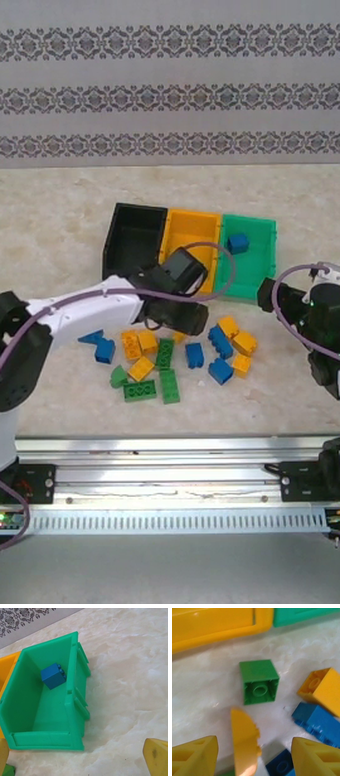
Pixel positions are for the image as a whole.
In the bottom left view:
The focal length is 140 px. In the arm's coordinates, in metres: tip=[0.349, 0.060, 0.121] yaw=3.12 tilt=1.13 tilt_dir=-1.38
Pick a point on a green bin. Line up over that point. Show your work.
Green bin: pixel (75, 695)
Going straight down, the gripper lands at: (111, 768)
Gap right in the image ~ -0.019 m
Gap up in the image ~ 0.073 m
Image right, in the arm's axes = (cos(yaw), sin(yaw)) = (cos(3.12), sin(3.12)) = (-1.000, 0.022)
Image up, in the arm's axes = (-sin(yaw), cos(yaw)) = (-0.022, -1.000)
Move = gap right * image right + gap up * image up = -0.019 * (-1.000, 0.022) + 0.073 * (-0.022, -1.000) = (0.017, -0.073) m
New position = tip + move = (0.349, 0.060) + (0.017, -0.073) = (0.366, -0.013) m
Distance to move = sqrt(0.017**2 + (-0.073)**2) = 0.075 m
Lined up to begin with (within 0.02 m)? 0.075 >= 0.02, so no
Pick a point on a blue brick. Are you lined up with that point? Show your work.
Blue brick: pixel (53, 675)
Going straight down, the gripper lands at: (111, 768)
Gap right in the image ~ -0.078 m
Gap up in the image ~ 0.159 m
Image right, in the arm's axes = (cos(yaw), sin(yaw)) = (cos(3.12), sin(3.12)) = (-1.000, 0.022)
Image up, in the arm's axes = (-sin(yaw), cos(yaw)) = (-0.022, -1.000)
Move = gap right * image right + gap up * image up = -0.078 * (-1.000, 0.022) + 0.159 * (-0.022, -1.000) = (0.075, -0.161) m
New position = tip + move = (0.349, 0.060) + (0.075, -0.161) = (0.424, -0.101) m
Distance to move = sqrt(0.075**2 + (-0.161)**2) = 0.178 m
Lined up (within 0.02 m)? 0.178 >= 0.02, so no
